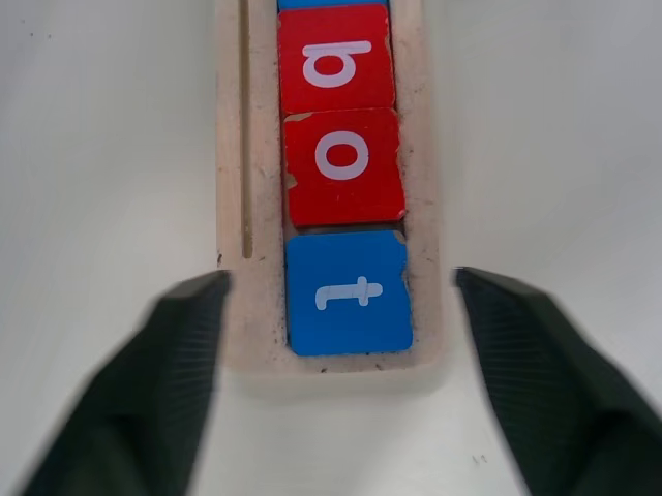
**Give the depth of pixel (321, 280) relative to the camera.**
~109 mm.

**Could you tell me how far apart pixel (452, 186) and pixel (36, 377) really are?**
~140 mm.

**If I'm looking through this camera, how far away is pixel (452, 186)?**
~120 mm.

**Tell me how far into the scene pixel (367, 310) sits, measured from the camera.**
~108 mm.

**Looking at this photo, what's the depth of pixel (361, 37)?**
~119 mm.

**How far is pixel (36, 377) from where the picture was taken?**
~126 mm.

